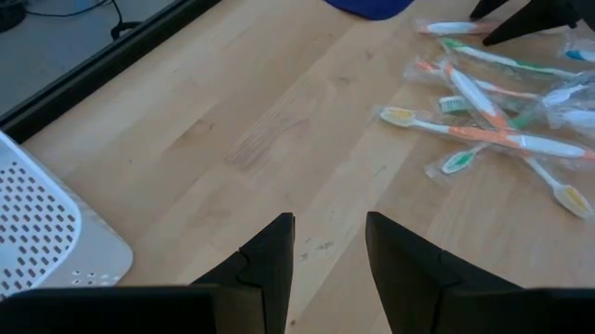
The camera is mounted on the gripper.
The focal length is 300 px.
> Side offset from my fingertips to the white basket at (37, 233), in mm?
The off-center distance of the white basket at (37, 233) from the gripper centerline is 224 millimetres left.
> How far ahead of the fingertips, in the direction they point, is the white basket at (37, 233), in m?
The white basket at (37, 233) lies ahead of the gripper tips, along the gripper axis, by 0.113 metres.
